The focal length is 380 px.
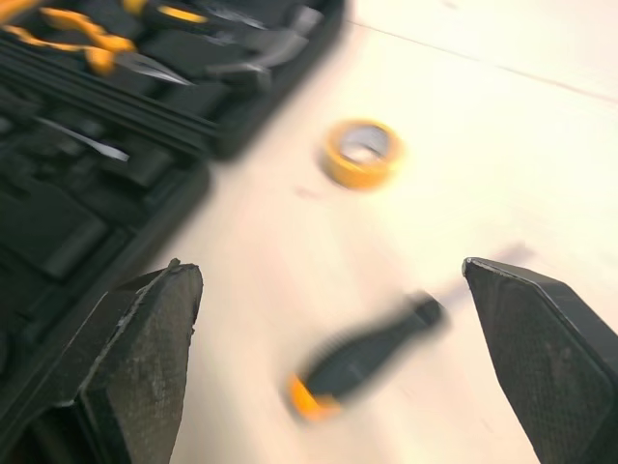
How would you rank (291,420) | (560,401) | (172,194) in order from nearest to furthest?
(560,401)
(291,420)
(172,194)

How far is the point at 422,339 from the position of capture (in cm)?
18.9

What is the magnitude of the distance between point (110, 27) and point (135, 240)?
21.4 centimetres

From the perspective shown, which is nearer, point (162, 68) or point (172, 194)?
point (172, 194)

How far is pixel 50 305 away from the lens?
0.650ft

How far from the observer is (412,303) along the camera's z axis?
7.90 inches

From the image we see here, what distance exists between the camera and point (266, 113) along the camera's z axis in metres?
0.270

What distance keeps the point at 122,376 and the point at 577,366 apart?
0.071m

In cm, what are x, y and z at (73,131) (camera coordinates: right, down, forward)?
(-16.0, -6.9, 25.6)

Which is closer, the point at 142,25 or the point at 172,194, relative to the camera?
the point at 172,194

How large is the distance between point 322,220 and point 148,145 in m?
0.123

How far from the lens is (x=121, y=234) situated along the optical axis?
0.718 ft

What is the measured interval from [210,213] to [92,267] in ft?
0.239

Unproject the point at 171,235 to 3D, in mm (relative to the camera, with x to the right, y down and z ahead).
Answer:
(-83, 1, 228)

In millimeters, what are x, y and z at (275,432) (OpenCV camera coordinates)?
(-16, 89, 171)

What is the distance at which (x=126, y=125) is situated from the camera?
251mm

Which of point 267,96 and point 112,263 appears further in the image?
point 267,96

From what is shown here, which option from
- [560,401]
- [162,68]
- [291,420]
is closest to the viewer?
[560,401]

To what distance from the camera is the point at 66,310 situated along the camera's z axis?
19.3 centimetres

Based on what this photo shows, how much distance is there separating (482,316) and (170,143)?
8.42 inches

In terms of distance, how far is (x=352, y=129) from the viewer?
26.4 centimetres

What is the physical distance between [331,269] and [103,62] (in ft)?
0.762

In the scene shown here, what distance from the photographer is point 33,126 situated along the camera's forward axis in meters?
0.258
